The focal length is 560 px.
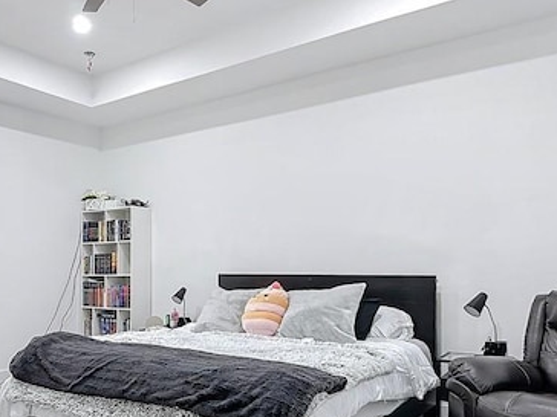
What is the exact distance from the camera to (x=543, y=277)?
12.8ft

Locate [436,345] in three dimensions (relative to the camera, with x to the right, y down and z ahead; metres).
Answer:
(1.13, 1.00, 4.16)

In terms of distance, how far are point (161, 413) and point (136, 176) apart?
3909 millimetres

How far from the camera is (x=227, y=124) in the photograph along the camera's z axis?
545 cm

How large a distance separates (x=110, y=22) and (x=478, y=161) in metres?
2.94

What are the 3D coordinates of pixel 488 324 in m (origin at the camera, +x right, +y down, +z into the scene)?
(1.43, 0.81, 4.04)

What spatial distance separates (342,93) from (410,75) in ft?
1.82

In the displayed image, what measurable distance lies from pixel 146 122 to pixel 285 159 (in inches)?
73.1

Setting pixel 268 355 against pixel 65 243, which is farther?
pixel 65 243

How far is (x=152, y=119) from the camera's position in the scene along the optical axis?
19.7 feet

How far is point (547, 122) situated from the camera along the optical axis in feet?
13.2

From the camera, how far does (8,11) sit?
13.8 ft

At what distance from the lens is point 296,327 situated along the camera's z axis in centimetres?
387

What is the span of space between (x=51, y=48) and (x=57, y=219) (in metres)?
1.83

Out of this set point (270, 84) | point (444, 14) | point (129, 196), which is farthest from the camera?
point (129, 196)

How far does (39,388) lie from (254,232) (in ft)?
8.49

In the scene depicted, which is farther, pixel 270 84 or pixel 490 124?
pixel 270 84

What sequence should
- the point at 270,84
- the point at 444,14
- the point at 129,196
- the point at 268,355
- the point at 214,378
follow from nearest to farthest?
the point at 214,378 < the point at 268,355 < the point at 444,14 < the point at 270,84 < the point at 129,196

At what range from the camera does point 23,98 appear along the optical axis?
525 cm

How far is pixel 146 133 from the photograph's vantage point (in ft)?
19.8

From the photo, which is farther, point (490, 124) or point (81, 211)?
point (81, 211)

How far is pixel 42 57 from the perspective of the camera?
5086 millimetres

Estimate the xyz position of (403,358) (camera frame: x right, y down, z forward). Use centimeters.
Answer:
(73, 90, 340)
